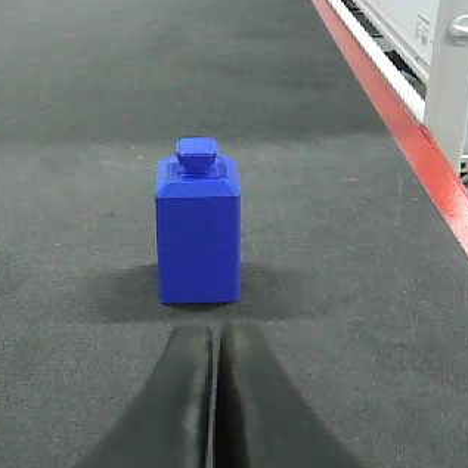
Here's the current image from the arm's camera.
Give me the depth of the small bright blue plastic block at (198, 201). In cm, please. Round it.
38 centimeters or so.
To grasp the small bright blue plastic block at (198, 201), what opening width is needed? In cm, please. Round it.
It measures about 4 centimeters.
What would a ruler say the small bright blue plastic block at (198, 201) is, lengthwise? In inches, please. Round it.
Roughly 4 inches at its longest.
